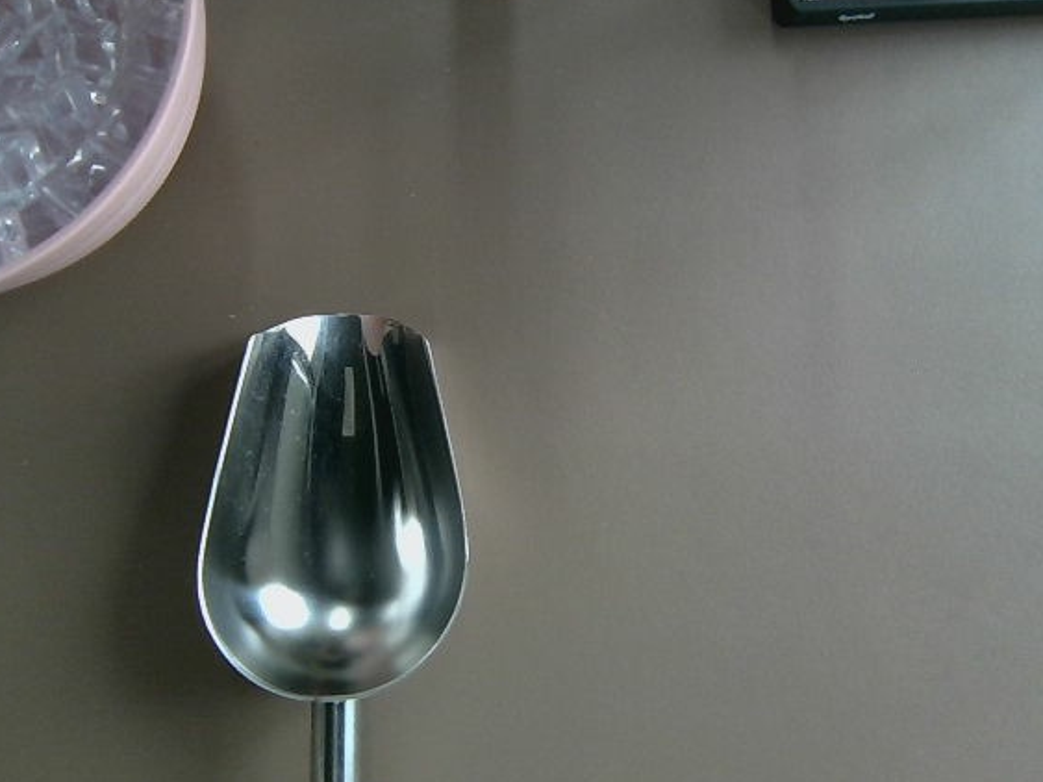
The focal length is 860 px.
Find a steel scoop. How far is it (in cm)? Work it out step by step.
Pixel: (334, 521)
Endpoints: (198, 545), (461, 598)
Span in the image = sqrt((461 - 198)^2 + (598 - 545)^2) = 268 px
Actual span: about 10.0 cm
Distance from the camera = focal length * actual span / span in the image = 860 * 10.0 / 268 = 32.1 cm
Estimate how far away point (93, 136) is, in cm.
29.3
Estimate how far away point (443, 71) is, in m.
0.368
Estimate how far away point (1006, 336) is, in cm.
38.7
